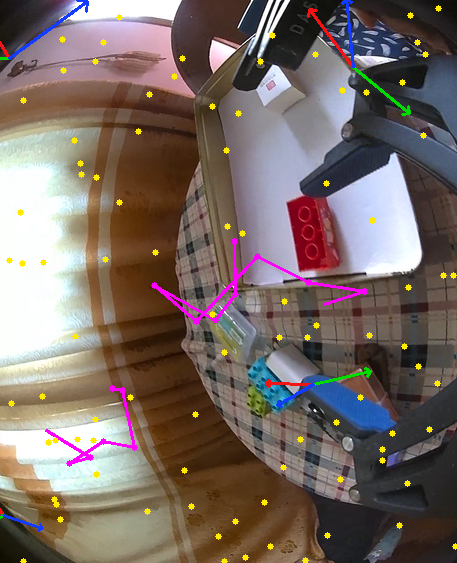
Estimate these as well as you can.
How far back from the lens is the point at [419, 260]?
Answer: 8.4 cm
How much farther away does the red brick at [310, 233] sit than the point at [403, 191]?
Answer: 5.8 cm
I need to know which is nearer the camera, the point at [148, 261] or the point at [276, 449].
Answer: The point at [276, 449]
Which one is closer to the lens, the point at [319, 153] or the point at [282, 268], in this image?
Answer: The point at [319, 153]
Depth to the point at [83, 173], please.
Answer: 38.6 cm
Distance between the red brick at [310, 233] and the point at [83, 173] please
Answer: 57.0 cm
